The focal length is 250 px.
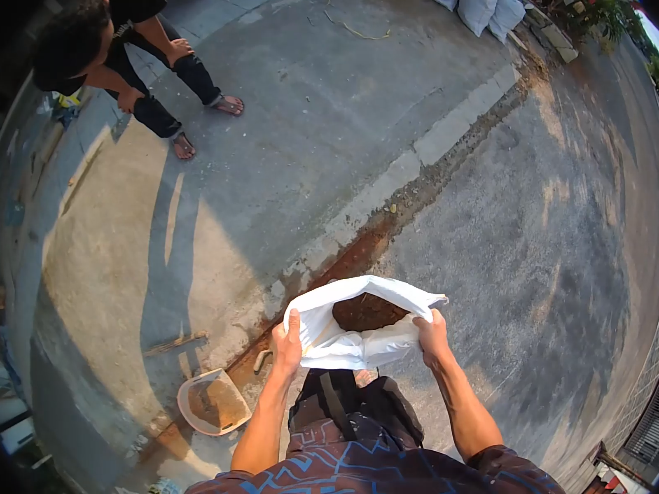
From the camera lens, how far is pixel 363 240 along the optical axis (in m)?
1.294

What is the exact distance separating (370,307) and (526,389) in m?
1.738

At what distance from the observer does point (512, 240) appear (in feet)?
4.201

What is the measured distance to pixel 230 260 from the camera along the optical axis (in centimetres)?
124.2

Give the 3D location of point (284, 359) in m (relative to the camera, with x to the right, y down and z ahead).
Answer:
(-0.079, 0.192, 0.401)

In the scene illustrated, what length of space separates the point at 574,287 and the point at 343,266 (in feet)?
6.200

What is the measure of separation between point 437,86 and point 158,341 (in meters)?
2.297

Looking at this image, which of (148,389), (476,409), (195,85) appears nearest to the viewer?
(476,409)

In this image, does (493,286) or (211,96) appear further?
(493,286)

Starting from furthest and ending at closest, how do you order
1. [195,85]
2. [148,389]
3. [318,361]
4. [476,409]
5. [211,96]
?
[148,389], [211,96], [195,85], [318,361], [476,409]

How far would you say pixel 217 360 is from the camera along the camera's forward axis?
125.3 cm

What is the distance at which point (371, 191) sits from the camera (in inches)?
49.93

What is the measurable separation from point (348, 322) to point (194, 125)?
1328 millimetres

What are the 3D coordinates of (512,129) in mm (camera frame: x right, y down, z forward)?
(1248, -824, 1270)

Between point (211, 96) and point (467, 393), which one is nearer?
point (467, 393)

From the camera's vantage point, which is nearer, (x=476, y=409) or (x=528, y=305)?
(x=476, y=409)

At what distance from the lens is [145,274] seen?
1170 mm

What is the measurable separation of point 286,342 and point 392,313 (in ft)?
1.579

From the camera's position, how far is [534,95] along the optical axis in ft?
4.116

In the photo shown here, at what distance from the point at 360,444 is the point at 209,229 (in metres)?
1.195

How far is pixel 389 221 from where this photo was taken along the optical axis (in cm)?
129.8

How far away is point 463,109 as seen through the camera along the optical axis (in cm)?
125.8

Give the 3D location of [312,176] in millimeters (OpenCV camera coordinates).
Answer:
(-86, -352, 1242)
